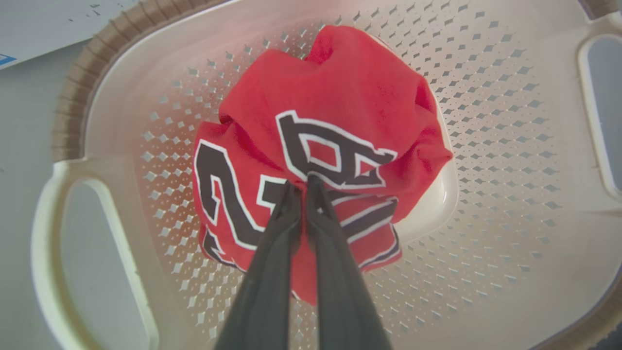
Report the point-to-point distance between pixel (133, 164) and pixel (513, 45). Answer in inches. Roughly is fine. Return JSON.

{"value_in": 11}

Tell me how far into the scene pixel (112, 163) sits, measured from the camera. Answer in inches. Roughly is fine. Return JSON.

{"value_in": 5}

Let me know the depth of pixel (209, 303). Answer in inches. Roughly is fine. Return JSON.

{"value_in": 7}

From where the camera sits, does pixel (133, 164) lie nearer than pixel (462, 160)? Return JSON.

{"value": true}

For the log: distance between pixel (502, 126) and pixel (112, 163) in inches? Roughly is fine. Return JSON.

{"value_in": 12}

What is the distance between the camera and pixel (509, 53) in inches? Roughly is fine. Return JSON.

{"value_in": 7}

